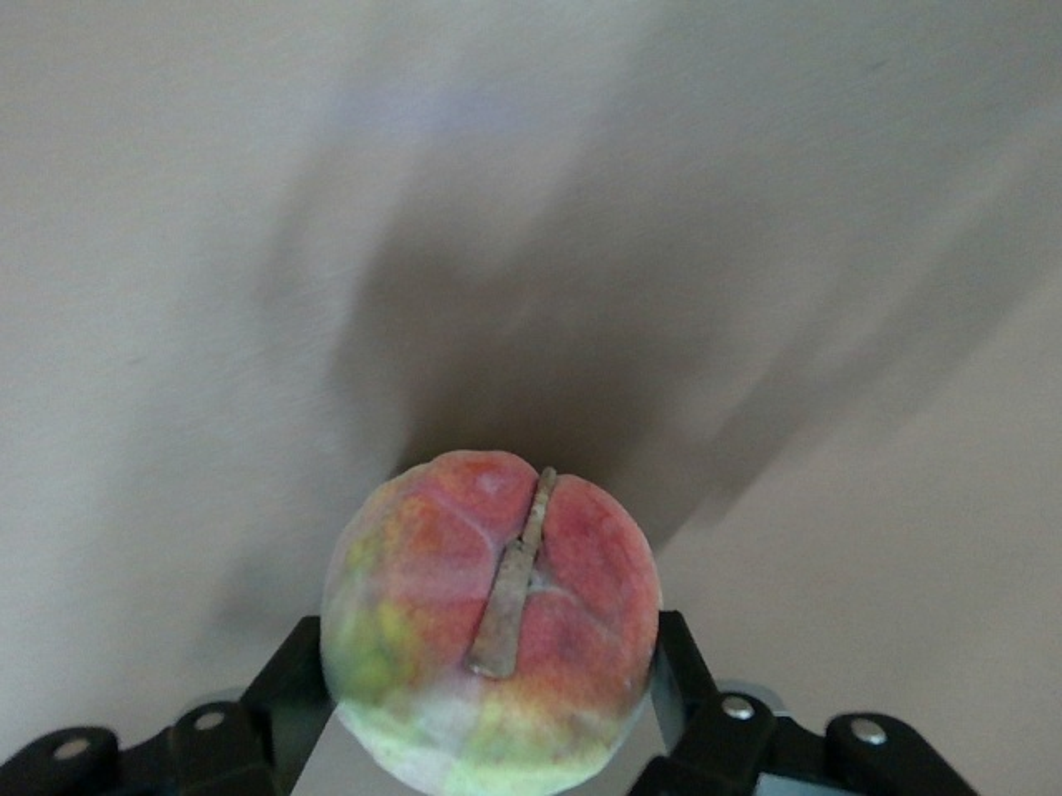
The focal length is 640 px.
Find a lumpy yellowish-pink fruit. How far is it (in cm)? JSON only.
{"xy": [455, 730], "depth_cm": 11.1}
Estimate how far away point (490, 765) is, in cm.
11.0
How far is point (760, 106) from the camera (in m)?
0.131
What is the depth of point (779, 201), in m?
0.139
